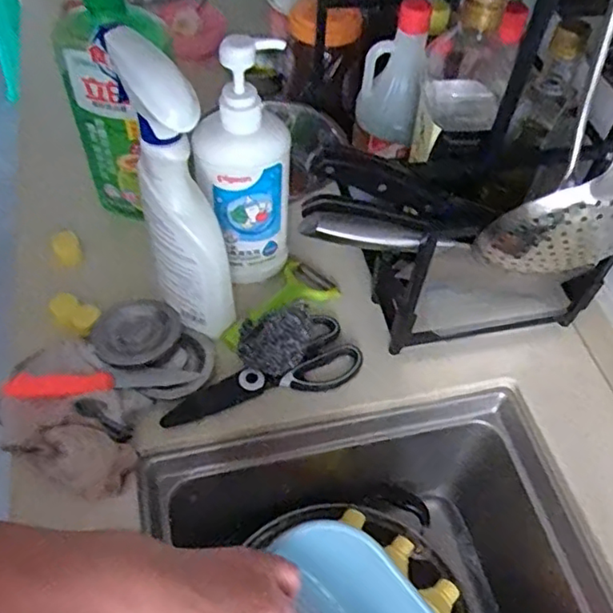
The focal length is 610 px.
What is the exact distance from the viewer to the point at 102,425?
526mm

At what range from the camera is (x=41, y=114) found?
1269 millimetres

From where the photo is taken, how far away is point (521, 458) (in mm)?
605

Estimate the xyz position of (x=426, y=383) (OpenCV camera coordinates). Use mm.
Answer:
(122, 81, 611)

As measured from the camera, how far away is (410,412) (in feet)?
1.998

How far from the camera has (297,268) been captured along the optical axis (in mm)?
689

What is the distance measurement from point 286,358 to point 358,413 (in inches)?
3.67

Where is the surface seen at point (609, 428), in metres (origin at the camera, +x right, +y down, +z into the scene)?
(0.301, 0.122, 0.585)

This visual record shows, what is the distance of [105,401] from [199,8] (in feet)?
2.134

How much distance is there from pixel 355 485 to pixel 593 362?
0.943 feet

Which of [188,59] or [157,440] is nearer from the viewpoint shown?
[157,440]

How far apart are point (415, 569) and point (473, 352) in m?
0.242

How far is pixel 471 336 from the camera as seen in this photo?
2.133ft

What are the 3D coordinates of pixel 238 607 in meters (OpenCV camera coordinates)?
(-0.039, 0.169, 0.324)

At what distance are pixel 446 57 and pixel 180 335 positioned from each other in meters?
0.367

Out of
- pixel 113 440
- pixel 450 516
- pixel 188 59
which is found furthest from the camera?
pixel 188 59

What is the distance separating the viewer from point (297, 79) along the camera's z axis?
0.827 metres

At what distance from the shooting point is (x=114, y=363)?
58.5 cm

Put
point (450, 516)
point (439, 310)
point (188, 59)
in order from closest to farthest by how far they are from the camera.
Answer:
point (439, 310) → point (450, 516) → point (188, 59)

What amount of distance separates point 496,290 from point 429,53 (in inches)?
9.58

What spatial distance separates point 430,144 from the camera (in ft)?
1.818

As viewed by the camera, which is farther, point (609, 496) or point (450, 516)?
point (450, 516)
